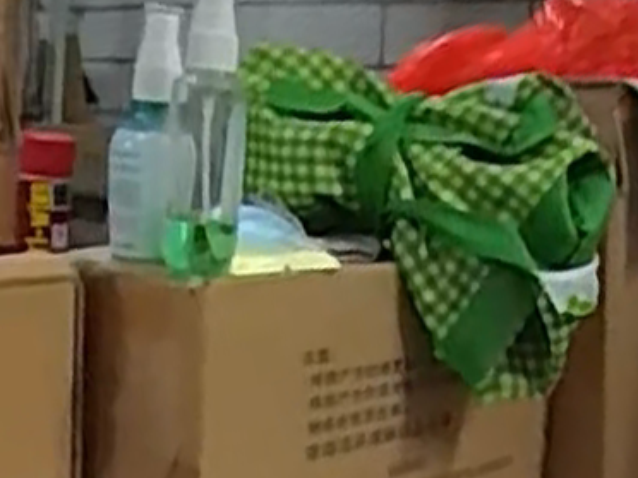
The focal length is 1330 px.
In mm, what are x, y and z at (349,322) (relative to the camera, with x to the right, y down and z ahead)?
(15, 41, 656)

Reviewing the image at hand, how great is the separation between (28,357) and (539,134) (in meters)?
0.276

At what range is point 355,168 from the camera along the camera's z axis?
72.1 cm

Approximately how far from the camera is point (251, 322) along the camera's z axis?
24.03 inches

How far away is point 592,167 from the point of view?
0.678 metres

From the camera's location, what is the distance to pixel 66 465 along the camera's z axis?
63.4 centimetres

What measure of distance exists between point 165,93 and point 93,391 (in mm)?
145

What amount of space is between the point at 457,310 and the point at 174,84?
7.17 inches

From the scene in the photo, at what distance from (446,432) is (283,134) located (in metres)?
0.186

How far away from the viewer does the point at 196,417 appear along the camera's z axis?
59.7 centimetres

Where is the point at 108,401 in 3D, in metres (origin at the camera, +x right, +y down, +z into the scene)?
(-0.097, 0.075, 0.631)

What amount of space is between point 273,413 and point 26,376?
112 mm

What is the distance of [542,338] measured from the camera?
685 millimetres

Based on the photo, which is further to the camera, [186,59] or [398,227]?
[398,227]

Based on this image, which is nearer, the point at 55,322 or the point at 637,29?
the point at 55,322

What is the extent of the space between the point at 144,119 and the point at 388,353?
6.63 inches

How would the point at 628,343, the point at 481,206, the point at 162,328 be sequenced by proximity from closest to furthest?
1. the point at 162,328
2. the point at 481,206
3. the point at 628,343

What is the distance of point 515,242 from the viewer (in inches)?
26.34

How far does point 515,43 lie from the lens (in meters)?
0.842

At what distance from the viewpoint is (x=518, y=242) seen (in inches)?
26.33

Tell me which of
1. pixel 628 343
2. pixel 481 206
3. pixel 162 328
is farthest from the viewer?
pixel 628 343

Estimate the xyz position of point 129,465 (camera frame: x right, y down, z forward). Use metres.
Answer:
(-0.086, 0.103, 0.623)
